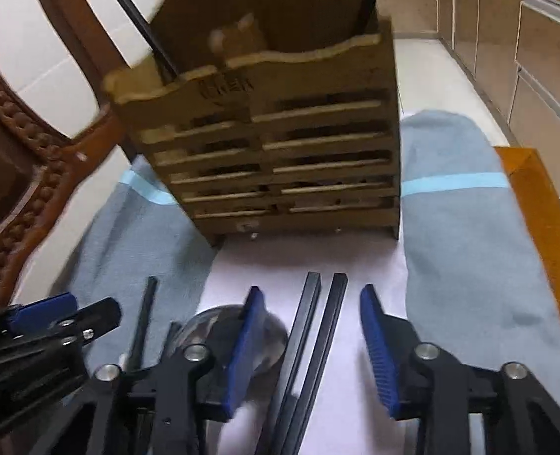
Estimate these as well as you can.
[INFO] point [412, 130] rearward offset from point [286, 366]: 10 cm
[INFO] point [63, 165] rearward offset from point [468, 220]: 4 cm
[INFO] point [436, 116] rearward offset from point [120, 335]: 5 cm
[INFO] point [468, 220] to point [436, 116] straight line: 13 cm
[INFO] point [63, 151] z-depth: 21 cm
